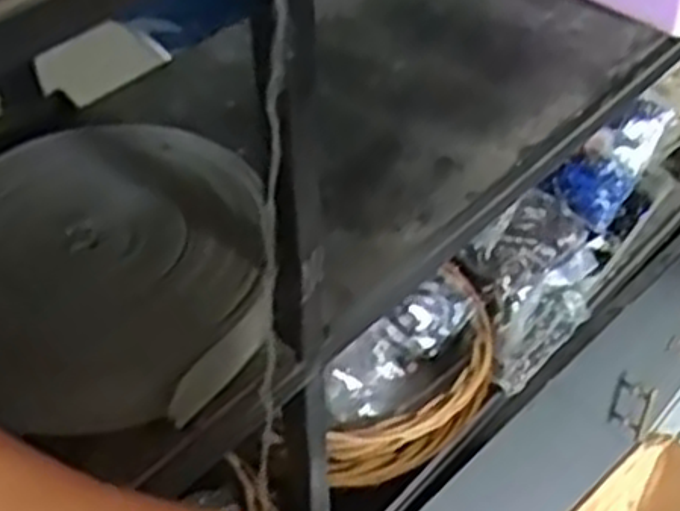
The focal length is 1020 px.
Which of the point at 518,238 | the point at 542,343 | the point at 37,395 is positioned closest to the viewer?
the point at 37,395

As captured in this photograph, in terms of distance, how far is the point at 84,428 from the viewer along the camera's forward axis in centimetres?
47.6

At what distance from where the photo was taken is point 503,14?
2.465 feet

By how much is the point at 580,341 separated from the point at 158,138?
1.633 feet

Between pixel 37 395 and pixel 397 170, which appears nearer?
pixel 37 395

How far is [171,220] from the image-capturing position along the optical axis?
0.537 m

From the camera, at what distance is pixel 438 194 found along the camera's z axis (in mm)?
610

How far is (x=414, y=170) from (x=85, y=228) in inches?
7.71

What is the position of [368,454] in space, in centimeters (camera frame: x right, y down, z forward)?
(1.9, 12.7, 66.0)

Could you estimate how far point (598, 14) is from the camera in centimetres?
73.7

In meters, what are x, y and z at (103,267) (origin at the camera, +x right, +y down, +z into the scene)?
(-0.113, 0.006, 0.511)

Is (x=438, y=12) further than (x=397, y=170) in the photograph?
Yes

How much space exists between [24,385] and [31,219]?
0.100 meters

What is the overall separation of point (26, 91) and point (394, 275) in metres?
0.239

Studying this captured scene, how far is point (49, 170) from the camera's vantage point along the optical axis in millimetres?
565

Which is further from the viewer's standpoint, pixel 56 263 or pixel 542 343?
pixel 542 343

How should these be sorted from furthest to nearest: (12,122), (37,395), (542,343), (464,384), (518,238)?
1. (542,343)
2. (518,238)
3. (464,384)
4. (12,122)
5. (37,395)

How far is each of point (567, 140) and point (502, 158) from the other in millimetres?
78

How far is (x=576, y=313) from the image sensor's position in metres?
0.870

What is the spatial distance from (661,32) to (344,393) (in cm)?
34.7

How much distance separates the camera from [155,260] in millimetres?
515

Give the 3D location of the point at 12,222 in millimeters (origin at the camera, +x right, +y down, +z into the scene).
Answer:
(-165, -17, 541)

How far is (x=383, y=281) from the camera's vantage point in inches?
23.26
